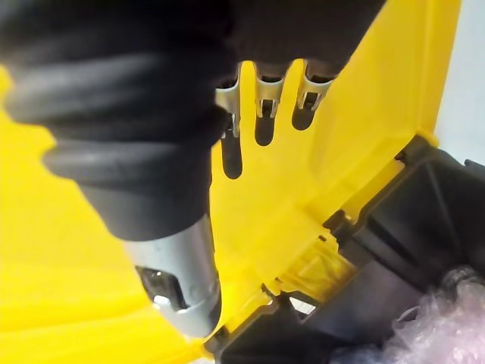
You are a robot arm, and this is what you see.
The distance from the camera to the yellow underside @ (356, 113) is 23.9 cm.
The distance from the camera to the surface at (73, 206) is 16.8 cm.
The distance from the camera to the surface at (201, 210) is 6.5 cm.
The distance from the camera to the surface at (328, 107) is 21.4 cm.
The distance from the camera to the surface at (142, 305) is 22.2 cm.
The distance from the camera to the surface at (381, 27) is 20.6 cm.
